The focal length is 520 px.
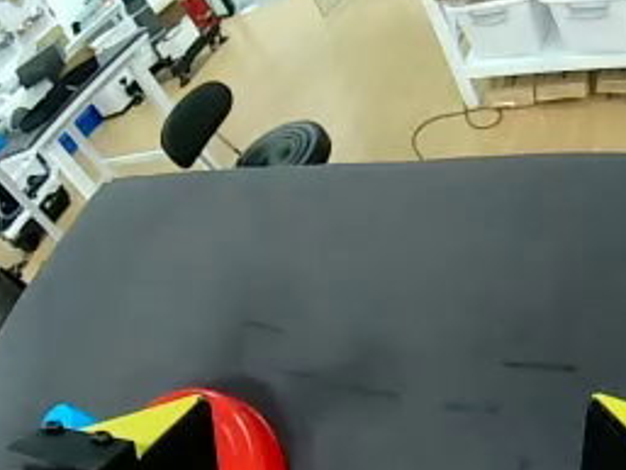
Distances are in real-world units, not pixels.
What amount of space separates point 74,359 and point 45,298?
8.12 inches

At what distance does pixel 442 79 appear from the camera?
192.6 cm

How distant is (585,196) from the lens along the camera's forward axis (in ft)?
1.077

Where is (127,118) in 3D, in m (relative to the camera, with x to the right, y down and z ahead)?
(-1.443, -0.868, 3.709)

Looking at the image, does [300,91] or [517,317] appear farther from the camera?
[300,91]

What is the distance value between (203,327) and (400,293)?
0.637ft

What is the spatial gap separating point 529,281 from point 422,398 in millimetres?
103

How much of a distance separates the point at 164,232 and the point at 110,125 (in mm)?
3651

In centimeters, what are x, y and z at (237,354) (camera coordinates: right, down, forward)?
(-6.4, 9.7, 41.3)

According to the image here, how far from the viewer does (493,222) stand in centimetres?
36.0

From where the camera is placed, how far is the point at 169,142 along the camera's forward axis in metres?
1.339

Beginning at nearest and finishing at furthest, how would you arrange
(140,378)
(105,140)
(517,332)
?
(517,332) → (140,378) → (105,140)

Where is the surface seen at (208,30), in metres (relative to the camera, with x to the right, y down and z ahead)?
(-0.902, -1.631, 3.905)

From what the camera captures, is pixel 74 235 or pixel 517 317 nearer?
pixel 517 317

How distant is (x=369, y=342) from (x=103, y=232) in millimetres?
523

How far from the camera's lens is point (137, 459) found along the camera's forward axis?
87 millimetres

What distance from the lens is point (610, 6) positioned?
1.148 m

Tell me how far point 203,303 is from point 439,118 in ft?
4.815

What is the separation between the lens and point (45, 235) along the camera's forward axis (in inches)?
127.24

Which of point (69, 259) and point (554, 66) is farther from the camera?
point (554, 66)

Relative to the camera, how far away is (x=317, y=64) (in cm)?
262.1

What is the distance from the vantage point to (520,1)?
51.79 inches

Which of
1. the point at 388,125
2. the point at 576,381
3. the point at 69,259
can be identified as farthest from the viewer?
the point at 388,125
